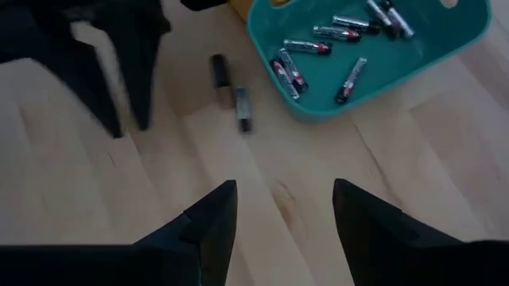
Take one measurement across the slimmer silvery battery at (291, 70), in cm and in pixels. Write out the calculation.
Actual size: about 4.3 cm
Endpoints: (279, 50), (304, 91)
Size in pixels = sqrt((304 - 279)^2 + (91 - 50)^2) = 48 px
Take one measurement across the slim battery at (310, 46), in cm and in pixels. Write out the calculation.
Actual size: about 4.3 cm
Endpoints: (283, 44), (331, 49)
Size in pixels = sqrt((331 - 283)^2 + (49 - 44)^2) = 48 px
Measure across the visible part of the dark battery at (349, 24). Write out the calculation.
Actual size: about 4.2 cm
Endpoints: (332, 22), (380, 28)
Size in pixels = sqrt((380 - 332)^2 + (28 - 22)^2) = 48 px
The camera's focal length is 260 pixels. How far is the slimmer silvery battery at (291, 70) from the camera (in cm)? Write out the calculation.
Distance = focal length * actual size / size in pixels = 260 * 4.3 / 48 = 23.3 cm
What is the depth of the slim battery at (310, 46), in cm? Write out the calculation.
Distance = focal length * actual size / size in pixels = 260 * 4.3 / 48 = 23.3 cm
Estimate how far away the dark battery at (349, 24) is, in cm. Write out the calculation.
Distance = focal length * actual size / size in pixels = 260 * 4.2 / 48 = 22.8 cm
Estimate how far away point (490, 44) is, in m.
0.23
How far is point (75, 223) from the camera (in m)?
0.23
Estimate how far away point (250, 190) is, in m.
0.22
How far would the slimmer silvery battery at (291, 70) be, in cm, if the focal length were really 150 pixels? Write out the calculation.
Distance = focal length * actual size / size in pixels = 150 * 4.3 / 48 = 13.4 cm
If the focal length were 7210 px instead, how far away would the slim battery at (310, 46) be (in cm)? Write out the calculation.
Distance = focal length * actual size / size in pixels = 7210 * 4.3 / 48 = 645.9 cm
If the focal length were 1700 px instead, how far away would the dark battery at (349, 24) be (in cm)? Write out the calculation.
Distance = focal length * actual size / size in pixels = 1700 * 4.2 / 48 = 148.8 cm
